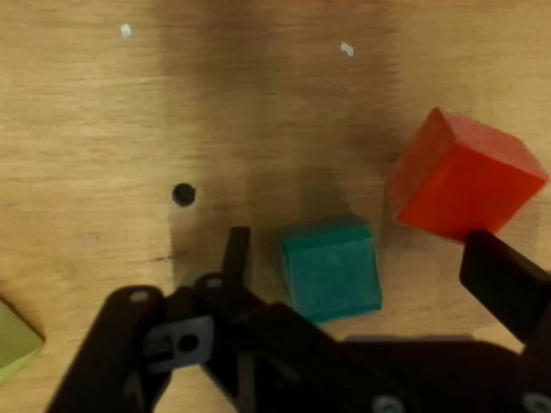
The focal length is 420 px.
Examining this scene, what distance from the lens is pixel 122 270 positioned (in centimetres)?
17.0

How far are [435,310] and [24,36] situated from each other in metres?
0.195

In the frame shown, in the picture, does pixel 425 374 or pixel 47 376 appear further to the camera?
pixel 47 376

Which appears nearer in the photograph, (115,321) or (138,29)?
(115,321)

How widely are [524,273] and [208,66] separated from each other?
0.129 metres

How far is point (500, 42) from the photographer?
166 mm

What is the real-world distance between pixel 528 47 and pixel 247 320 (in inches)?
6.24

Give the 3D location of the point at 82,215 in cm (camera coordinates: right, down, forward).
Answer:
(-7.5, 0.4, 16.6)

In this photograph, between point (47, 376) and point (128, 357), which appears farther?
point (47, 376)

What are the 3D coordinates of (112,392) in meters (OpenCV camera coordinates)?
(-0.030, 0.034, 0.079)

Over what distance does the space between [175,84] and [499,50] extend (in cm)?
12.8

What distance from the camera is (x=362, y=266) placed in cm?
14.5

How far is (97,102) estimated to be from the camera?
0.159 m

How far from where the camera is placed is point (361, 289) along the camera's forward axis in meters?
0.146

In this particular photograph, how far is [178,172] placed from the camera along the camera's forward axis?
0.166 metres

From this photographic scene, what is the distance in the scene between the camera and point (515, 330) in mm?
131

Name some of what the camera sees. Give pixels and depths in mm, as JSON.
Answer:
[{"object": "teal block", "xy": [333, 275], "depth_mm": 144}, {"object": "red block", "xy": [470, 178], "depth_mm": 128}]

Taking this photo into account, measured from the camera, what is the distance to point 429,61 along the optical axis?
0.542 feet
